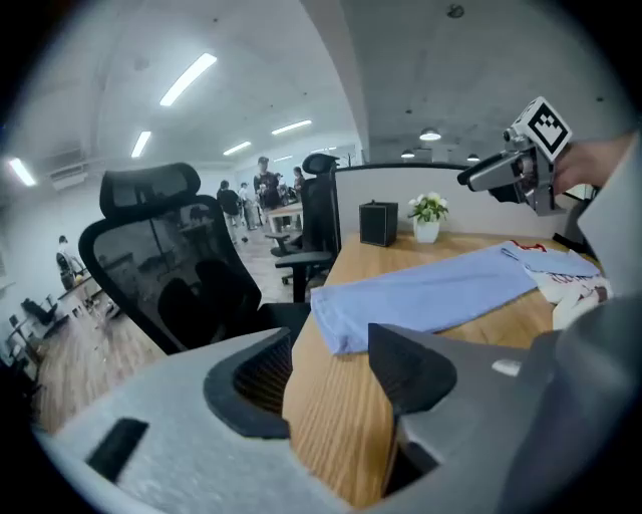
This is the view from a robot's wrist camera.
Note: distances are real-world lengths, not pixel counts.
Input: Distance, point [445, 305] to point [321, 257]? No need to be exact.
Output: 46 centimetres
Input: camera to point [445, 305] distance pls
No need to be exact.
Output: 19 centimetres
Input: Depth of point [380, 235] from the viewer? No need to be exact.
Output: 41 centimetres
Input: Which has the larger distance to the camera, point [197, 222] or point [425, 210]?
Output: point [197, 222]
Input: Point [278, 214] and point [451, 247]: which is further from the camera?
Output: point [278, 214]
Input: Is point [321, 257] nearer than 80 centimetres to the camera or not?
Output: yes
